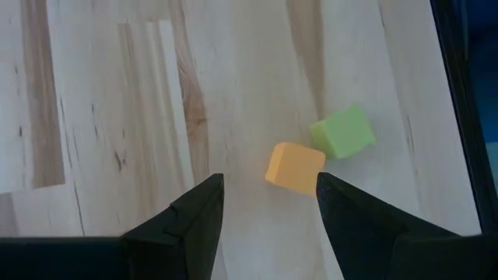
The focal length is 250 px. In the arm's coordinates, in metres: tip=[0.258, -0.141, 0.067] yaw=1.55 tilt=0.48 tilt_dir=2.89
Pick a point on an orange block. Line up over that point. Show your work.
Orange block: pixel (294, 168)
Spot straight below the gripper: (251, 180)
Offset right in the image ≈ 0.025 m
Offset up in the image ≈ 0.009 m
Image right, in the arm's axes = (cos(yaw), sin(yaw)) = (cos(1.55), sin(1.55)) = (0.021, 1.000)
Image up, in the arm's axes = (-sin(yaw), cos(yaw)) = (-1.000, 0.021)
Move = offset right · image right + offset up · image up = 0.025 · (0.021, 1.000) + 0.009 · (-1.000, 0.021) = (-0.008, 0.025) m
Goal = tip + move = (0.258, -0.141) + (-0.008, 0.025) = (0.250, -0.116) m
Length of the move = √((-0.008)² + 0.025²) = 0.026 m
Lined up already (within 0.02 m)? 0.026 ≥ 0.02, so no
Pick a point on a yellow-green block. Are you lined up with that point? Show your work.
Yellow-green block: pixel (341, 130)
Spot straight below the gripper: (251, 180)
Offset right in the image ≈ 0.057 m
Offset up in the image ≈ 0.034 m
Image right, in the arm's axes = (cos(yaw), sin(yaw)) = (cos(1.55), sin(1.55)) = (0.021, 1.000)
Image up, in the arm's axes = (-sin(yaw), cos(yaw)) = (-1.000, 0.021)
Move = offset right · image right + offset up · image up = 0.057 · (0.021, 1.000) + 0.034 · (-1.000, 0.021) = (-0.033, 0.058) m
Goal = tip + move = (0.258, -0.141) + (-0.033, 0.058) = (0.225, -0.083) m
Length of the move = √((-0.033)² + 0.058²) = 0.067 m
Lined up (within 0.02 m)? 0.067 ≥ 0.02, so no
